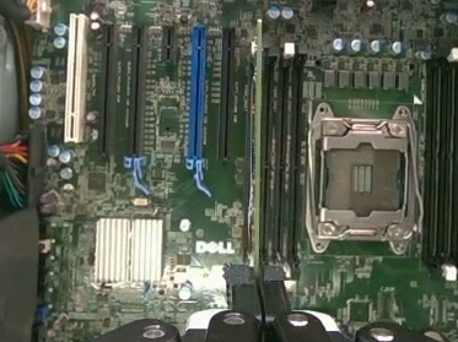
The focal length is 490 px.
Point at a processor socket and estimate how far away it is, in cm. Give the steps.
Location: (364, 196)
Edges: (362, 239), (364, 119)
Apparent size = sqrt((364 - 362)^2 + (239 - 119)^2) = 120 px
True size ≈ 8.3 cm
Distance = focal length * true size / apparent size = 490 * 8.3 / 120 = 33.9 cm
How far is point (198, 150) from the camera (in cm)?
33.2
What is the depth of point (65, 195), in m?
0.33
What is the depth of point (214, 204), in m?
0.34
